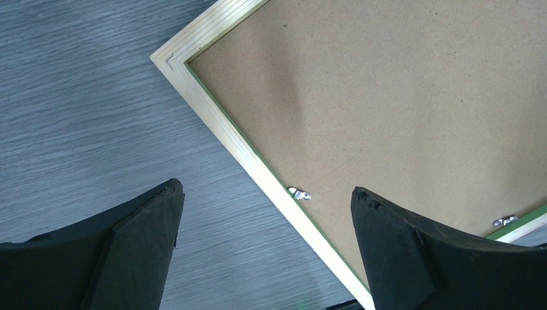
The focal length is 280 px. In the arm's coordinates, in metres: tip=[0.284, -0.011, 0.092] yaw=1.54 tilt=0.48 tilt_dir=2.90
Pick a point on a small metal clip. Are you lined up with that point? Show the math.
Small metal clip: pixel (298, 194)
Where the gripper would land: (258, 139)
Offset right in the picture ≈ 0.035 m
Offset up in the picture ≈ -0.054 m
Picture right, in the arm's axes = (cos(yaw), sin(yaw)) = (cos(1.54), sin(1.54)) = (0.031, 1.000)
Picture up, in the arm's axes = (-sin(yaw), cos(yaw)) = (-1.000, 0.031)
Move = offset right * picture right + offset up * picture up = 0.035 * (0.031, 1.000) + (-0.054) * (-1.000, 0.031) = (0.055, 0.033) m
New position = tip + move = (0.284, -0.011) + (0.055, 0.033) = (0.339, 0.022) m
Distance to move = sqrt(0.055^2 + 0.033^2) = 0.064 m
Lined up (within 0.02 m)? 0.064 >= 0.02, so no
